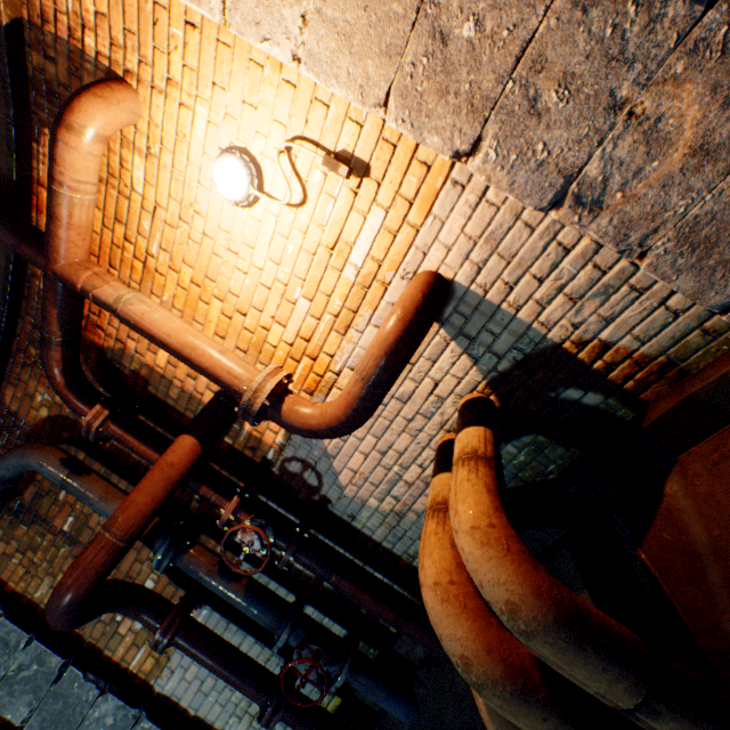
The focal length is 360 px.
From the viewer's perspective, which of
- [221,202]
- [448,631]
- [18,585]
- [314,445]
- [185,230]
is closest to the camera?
[448,631]

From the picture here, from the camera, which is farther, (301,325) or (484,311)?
(301,325)

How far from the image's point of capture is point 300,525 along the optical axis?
2.65 metres

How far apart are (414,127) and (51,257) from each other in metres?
2.19

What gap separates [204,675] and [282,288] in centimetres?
353

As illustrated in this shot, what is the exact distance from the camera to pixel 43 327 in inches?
95.3

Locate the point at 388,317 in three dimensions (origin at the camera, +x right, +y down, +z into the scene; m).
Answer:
(0.11, -0.23, 1.79)

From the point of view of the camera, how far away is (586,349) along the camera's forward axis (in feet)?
5.99

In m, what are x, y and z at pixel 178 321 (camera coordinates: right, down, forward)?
(-1.13, -0.27, 2.21)

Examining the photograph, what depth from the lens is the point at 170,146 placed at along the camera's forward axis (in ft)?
6.84

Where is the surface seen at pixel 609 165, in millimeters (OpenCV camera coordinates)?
(854, -694, 1273)

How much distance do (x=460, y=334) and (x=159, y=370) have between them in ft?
7.42

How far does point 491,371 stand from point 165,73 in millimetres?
2343

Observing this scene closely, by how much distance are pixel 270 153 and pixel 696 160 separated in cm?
178

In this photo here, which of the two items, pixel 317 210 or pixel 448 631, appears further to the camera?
pixel 317 210

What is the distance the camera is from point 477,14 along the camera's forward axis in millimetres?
1192

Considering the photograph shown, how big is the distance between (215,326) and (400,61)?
6.17 ft

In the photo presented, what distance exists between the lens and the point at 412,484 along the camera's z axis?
8.39 feet

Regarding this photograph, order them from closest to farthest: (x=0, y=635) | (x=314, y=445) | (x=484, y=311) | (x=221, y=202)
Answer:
1. (x=484, y=311)
2. (x=221, y=202)
3. (x=314, y=445)
4. (x=0, y=635)

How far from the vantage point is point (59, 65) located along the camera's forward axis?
209 cm

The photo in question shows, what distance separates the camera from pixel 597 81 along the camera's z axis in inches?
46.1

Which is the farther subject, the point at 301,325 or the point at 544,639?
the point at 301,325

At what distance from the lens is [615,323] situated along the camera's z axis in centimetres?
172
